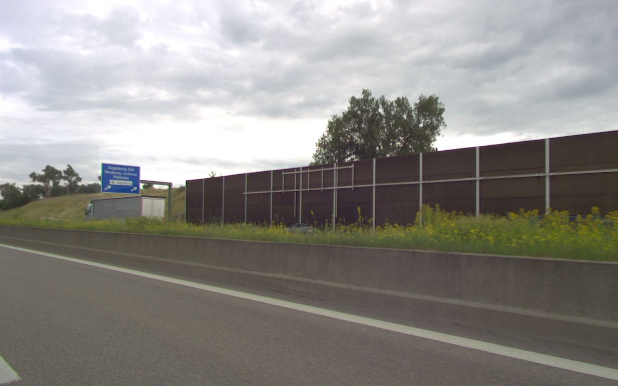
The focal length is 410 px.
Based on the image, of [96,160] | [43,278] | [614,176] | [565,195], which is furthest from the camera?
[96,160]

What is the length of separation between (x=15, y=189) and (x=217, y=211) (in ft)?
83.7

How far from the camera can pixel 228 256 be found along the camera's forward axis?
30.1 feet

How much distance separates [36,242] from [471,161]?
28350 millimetres

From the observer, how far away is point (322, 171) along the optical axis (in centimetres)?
4260

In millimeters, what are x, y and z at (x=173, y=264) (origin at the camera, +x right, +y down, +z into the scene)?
(-3440, 1783, 10720)

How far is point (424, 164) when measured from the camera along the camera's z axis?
34.6 meters

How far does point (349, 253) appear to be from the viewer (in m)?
6.71

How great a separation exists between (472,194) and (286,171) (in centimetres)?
2206

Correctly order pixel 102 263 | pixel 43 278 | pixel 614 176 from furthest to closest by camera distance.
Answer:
pixel 614 176
pixel 102 263
pixel 43 278

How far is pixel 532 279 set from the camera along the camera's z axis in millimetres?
4693

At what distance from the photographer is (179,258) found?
10570mm

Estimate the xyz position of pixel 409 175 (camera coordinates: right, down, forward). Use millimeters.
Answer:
(8795, -1475, 35560)

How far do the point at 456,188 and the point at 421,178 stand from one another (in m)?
3.32

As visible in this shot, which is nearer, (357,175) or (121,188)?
(357,175)

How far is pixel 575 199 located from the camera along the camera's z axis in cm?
2634

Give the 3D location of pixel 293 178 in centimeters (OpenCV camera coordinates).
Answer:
(-171, -157, 4632)

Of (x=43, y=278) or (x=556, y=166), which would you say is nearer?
(x=43, y=278)

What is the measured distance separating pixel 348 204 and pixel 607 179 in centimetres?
2162

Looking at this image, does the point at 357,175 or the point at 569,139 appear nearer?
the point at 569,139

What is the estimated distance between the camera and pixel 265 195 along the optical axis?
49.7 metres

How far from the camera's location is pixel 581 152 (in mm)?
26210

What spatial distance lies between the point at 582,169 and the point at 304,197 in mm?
26404
